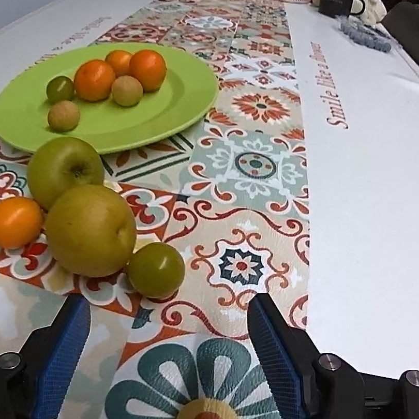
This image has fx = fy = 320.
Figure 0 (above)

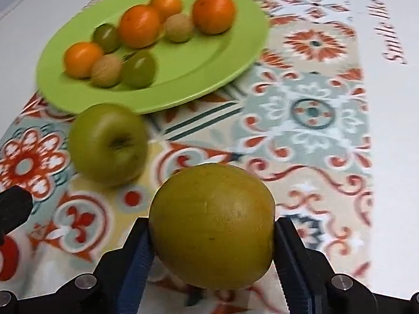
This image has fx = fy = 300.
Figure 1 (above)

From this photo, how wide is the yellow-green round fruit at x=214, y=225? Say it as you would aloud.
Four centimetres
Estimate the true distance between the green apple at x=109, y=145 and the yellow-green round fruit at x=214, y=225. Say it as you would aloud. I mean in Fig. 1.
Nine centimetres
